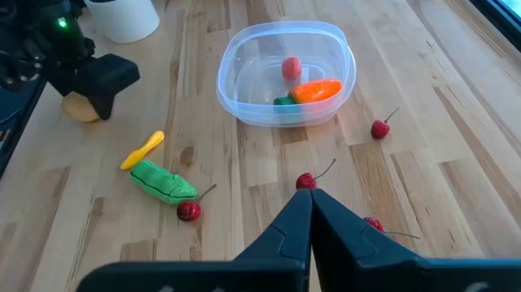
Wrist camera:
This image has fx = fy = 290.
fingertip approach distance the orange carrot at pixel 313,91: 0.266 m
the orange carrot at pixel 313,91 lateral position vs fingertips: right by 0.026 m
